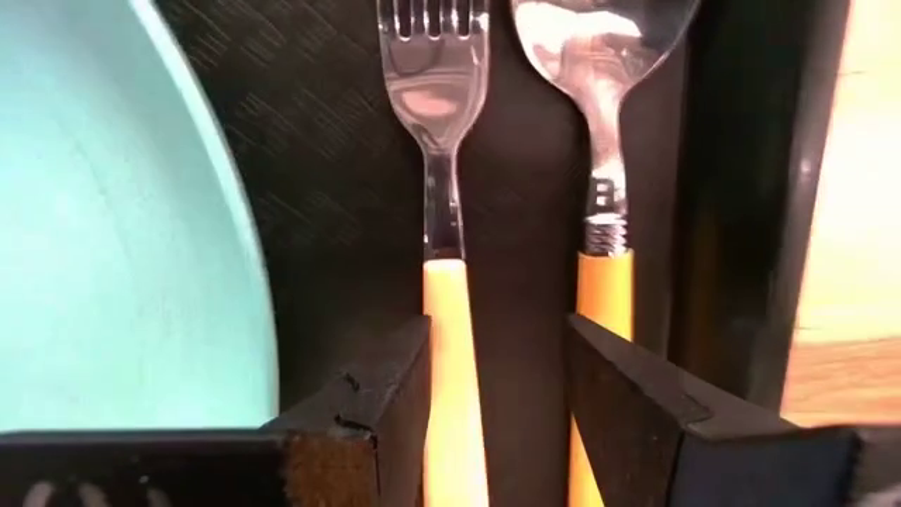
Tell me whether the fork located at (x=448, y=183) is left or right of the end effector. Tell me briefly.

Left, I think.

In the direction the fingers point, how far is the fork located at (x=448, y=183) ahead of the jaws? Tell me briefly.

Approx. 17 millimetres.

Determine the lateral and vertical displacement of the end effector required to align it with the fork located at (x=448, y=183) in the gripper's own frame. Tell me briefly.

It's 13 millimetres left and 32 millimetres up.

